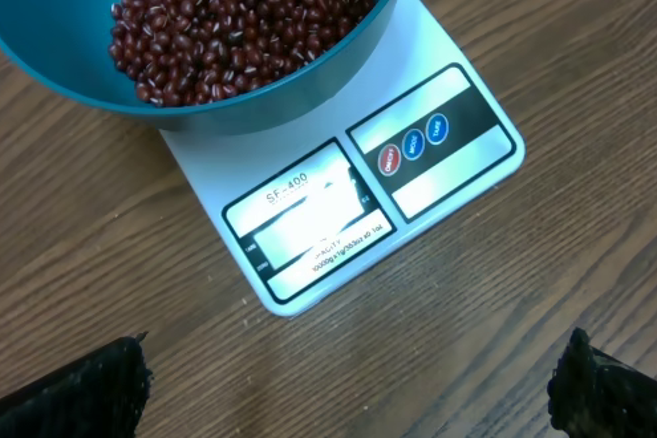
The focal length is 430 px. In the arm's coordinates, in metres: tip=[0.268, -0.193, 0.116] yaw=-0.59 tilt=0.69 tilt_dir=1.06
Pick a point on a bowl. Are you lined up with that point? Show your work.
Bowl: pixel (43, 9)
Spot straight below the gripper: (372, 336)
Gap right in the picture ≈ -0.133 m
Gap up in the picture ≈ 0.130 m
Picture right, in the arm's axes = (cos(yaw), sin(yaw)) = (cos(-0.59), sin(-0.59)) = (0.831, -0.556)
Picture up, in the arm's axes = (-sin(yaw), cos(yaw)) = (0.556, 0.831)
Move = gap right × picture right + gap up × picture up = -0.133 × (0.831, -0.556) + 0.130 × (0.556, 0.831) = (-0.038, 0.182) m
Target = tip + move = (0.268, -0.193) + (-0.038, 0.182) = (0.230, -0.011) m
Length of the move = √((-0.038)² + 0.182²) = 0.186 m
Lined up (within 0.02 m)? 0.186 ≥ 0.02, so no
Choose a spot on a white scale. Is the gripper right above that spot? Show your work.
White scale: pixel (323, 189)
Spot straight below the gripper: (372, 336)
Gap right in the picture ≈ -0.024 m
Gap up in the picture ≈ 0.070 m
Picture right, in the arm's axes = (cos(yaw), sin(yaw)) = (cos(-0.59), sin(-0.59)) = (0.831, -0.556)
Picture up, in the arm's axes = (-sin(yaw), cos(yaw)) = (0.556, 0.831)
Move = gap right × picture right + gap up × picture up = -0.024 × (0.831, -0.556) + 0.070 × (0.556, 0.831) = (0.019, 0.072) m
Target = tip + move = (0.268, -0.193) + (0.019, 0.072) = (0.287, -0.121) m
Length of the move = √(0.019² + 0.072²) = 0.074 m
Lined up (within 0.02 m)? 0.074 ≥ 0.02, so no
